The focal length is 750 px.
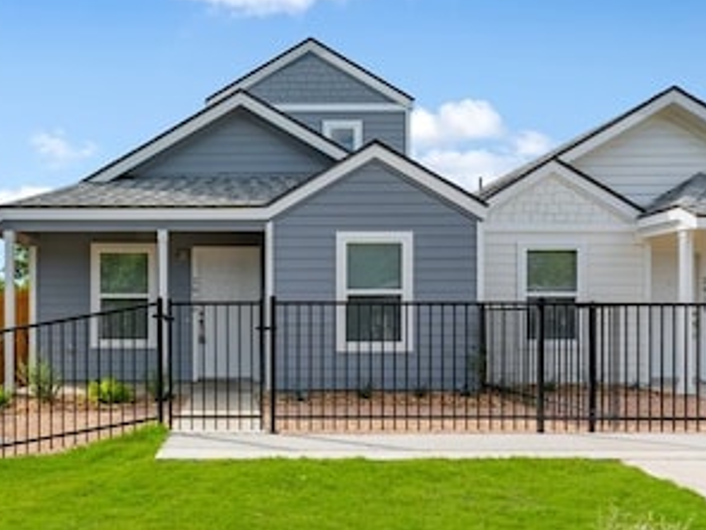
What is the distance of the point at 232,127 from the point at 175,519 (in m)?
10.5

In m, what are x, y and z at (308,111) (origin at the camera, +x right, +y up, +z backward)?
(-1.13, 3.66, -18.32)

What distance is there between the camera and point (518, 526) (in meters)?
5.46

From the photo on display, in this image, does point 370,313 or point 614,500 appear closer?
point 614,500

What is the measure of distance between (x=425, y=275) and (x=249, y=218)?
296 centimetres

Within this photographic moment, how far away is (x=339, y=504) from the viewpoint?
584cm

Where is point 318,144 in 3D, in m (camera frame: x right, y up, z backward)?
(-0.73, 2.31, -14.78)

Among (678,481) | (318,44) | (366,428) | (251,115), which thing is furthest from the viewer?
(318,44)

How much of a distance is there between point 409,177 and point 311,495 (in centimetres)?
710

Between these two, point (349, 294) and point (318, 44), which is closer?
point (349, 294)

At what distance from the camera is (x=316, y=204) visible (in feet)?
39.6

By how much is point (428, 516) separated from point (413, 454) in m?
2.07

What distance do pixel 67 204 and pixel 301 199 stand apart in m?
3.86

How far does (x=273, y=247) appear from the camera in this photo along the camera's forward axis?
469 inches

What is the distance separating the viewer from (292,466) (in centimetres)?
688

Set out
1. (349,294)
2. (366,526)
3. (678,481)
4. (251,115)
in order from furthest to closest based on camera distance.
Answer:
1. (251,115)
2. (349,294)
3. (678,481)
4. (366,526)

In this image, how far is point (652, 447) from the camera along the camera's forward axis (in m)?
8.63

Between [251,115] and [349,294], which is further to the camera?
[251,115]

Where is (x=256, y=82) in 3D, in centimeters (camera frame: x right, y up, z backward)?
(-236, 433, -1807)

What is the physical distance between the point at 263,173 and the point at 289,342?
4121mm

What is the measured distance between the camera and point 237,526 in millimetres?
5250

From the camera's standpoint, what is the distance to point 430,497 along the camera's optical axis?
6.09m

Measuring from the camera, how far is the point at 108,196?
41.5 feet
